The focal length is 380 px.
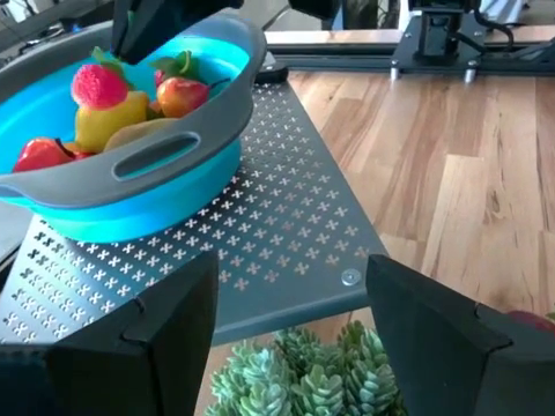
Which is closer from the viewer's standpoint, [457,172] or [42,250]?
[42,250]

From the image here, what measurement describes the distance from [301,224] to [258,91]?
0.19 m

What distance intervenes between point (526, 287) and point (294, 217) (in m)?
0.23

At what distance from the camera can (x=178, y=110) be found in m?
0.25

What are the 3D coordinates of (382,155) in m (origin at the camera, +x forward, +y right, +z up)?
(0.485, 0.133, 0.067)

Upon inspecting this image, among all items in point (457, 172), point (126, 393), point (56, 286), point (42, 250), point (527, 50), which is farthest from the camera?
point (527, 50)

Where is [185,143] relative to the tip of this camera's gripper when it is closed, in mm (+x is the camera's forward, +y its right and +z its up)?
(42, -43, 46)

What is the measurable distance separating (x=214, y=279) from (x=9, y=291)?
19.0cm

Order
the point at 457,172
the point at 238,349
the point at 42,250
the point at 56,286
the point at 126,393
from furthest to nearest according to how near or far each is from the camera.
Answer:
the point at 457,172 → the point at 42,250 → the point at 56,286 → the point at 238,349 → the point at 126,393

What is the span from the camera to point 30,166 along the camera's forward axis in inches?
8.77

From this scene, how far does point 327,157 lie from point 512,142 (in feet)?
1.06

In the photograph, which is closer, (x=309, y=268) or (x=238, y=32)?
(x=309, y=268)

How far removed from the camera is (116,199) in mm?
134

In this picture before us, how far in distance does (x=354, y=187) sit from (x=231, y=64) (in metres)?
0.23

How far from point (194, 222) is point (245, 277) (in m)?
0.06

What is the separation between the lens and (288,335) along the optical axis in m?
0.19

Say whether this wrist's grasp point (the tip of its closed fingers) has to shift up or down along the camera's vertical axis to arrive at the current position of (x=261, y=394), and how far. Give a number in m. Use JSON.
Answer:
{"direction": "down", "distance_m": 0.054}

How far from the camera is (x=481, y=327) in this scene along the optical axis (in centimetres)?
6.6

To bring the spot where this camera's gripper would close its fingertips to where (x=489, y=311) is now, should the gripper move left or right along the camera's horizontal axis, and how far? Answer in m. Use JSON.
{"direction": "right", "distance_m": 0.035}

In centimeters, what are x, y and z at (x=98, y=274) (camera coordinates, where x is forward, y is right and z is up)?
(21.6, -10.6, -3.9)

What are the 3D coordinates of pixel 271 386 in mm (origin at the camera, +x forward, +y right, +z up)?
(149, -3, -72)

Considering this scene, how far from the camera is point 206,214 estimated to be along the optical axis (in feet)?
0.79

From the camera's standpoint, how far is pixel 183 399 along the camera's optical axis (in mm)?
73

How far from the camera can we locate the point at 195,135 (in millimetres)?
151

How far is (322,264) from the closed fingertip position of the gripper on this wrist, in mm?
89

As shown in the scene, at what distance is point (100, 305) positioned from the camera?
19.9cm

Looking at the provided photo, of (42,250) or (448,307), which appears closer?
(448,307)
